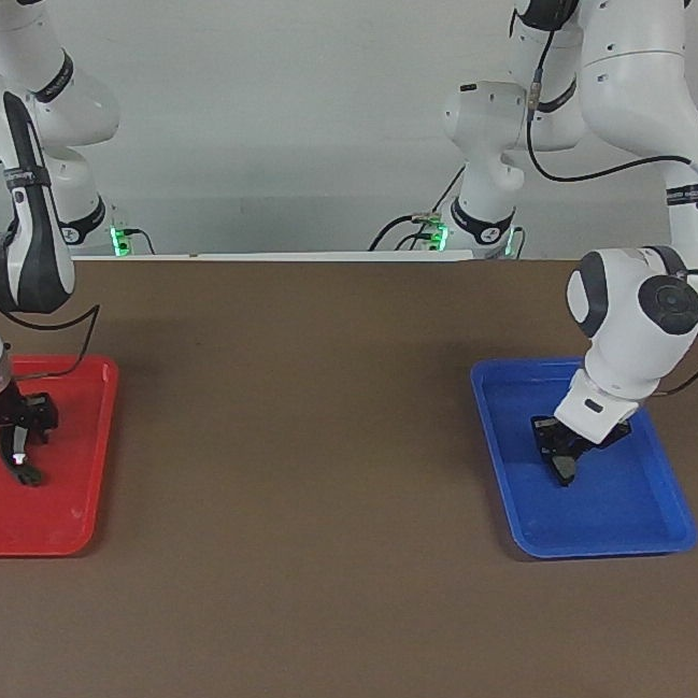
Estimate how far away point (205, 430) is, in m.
1.025
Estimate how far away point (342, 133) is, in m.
1.749
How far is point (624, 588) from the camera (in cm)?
89.3
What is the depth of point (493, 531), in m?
0.940
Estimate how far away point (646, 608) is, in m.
0.879
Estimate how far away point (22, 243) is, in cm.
78.9
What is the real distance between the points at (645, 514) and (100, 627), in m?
0.777
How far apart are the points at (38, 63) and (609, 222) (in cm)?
172.6
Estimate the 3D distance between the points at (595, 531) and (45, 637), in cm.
76.1
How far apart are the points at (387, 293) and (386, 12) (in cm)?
73.3
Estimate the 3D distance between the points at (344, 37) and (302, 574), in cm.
125.2
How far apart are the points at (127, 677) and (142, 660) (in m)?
0.025
